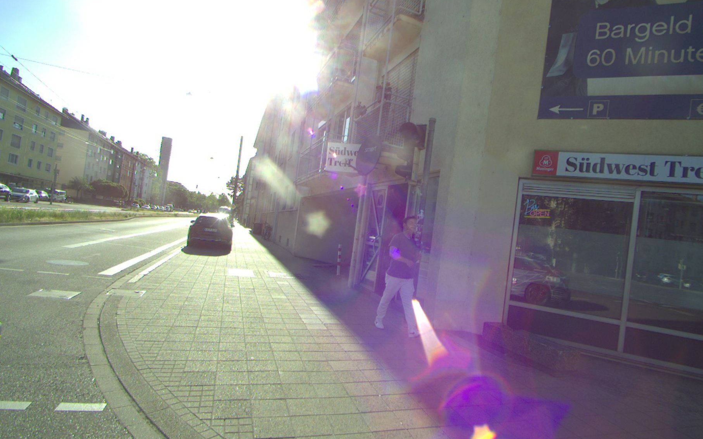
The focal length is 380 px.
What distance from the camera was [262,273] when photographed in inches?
425

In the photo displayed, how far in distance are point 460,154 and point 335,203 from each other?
11.9 m

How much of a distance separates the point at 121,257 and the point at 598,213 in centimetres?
1310

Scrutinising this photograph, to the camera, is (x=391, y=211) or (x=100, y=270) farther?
(x=391, y=211)

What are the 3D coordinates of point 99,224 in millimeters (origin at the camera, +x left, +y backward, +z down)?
(14260, -22031, 258)

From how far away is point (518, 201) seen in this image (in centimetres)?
633

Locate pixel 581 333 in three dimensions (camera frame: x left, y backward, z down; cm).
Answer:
(-355, -580, 169)

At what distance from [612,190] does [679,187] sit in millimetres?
832

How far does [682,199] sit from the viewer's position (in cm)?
569

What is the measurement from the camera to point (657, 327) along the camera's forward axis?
5408 mm

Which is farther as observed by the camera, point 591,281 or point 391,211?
point 391,211

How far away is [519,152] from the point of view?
20.9 ft

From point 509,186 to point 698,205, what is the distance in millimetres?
2638

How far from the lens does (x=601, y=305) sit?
5796 mm

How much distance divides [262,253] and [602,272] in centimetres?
1383

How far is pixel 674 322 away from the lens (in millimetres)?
5381

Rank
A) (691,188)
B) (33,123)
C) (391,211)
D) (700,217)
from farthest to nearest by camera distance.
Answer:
(33,123) > (391,211) > (700,217) > (691,188)

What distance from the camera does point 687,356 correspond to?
524cm

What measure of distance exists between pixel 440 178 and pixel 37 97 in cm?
8683

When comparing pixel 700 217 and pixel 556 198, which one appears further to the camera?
pixel 700 217

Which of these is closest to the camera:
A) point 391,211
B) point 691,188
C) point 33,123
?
point 691,188

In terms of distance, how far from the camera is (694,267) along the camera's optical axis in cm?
533

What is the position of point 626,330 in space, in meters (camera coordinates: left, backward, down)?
(-4.08, -5.55, 1.59)
